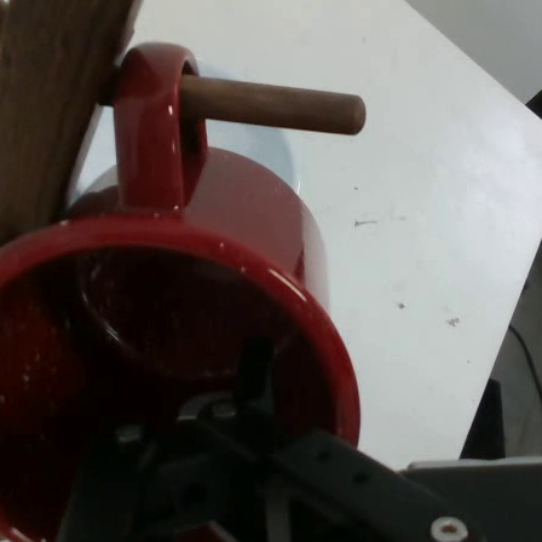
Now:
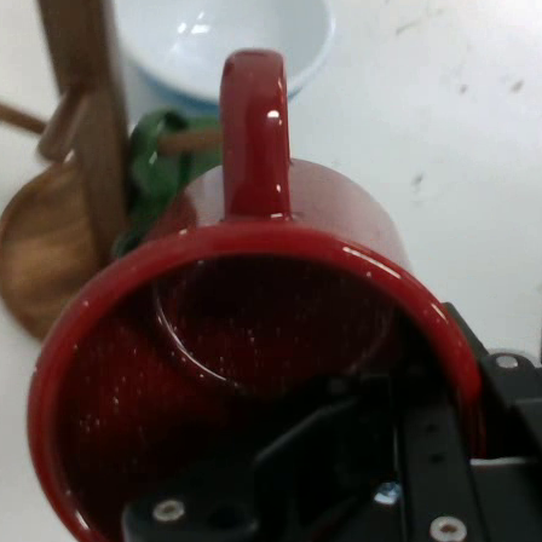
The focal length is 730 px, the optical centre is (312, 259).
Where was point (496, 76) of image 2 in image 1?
[436, 304]
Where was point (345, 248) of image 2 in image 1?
moved
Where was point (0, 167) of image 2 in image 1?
out of view
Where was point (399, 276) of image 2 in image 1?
moved
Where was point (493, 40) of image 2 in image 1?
[443, 266]
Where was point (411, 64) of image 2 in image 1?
[358, 262]
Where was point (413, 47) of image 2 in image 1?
[365, 245]
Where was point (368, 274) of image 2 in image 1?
moved
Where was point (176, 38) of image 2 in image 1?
hidden
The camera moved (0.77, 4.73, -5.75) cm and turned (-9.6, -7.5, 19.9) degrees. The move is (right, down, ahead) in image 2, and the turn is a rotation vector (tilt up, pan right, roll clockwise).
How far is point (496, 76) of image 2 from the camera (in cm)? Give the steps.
In image 1: (436, 304)
Lens distortion: small
Corrected for the turn = (436, 304) rotated by (9.6, 7.5, -19.9) degrees = (524, 119)
Shift in y = 119 - 76 = 43 px
Pixels from centre = 119 - 259 = -140 px
Depth = (focal length · move down - pixels from centre · move ahead) / shift = (730 · 4.73 - (-140) · (-5.75)) / 43 = (3452.9 - 805) / 43 = 2647.9 / 43 = 61.6 cm
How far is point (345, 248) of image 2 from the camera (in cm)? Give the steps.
In image 1: it moved, so can't triangulate
Depth by eye ≈ 13.7 cm
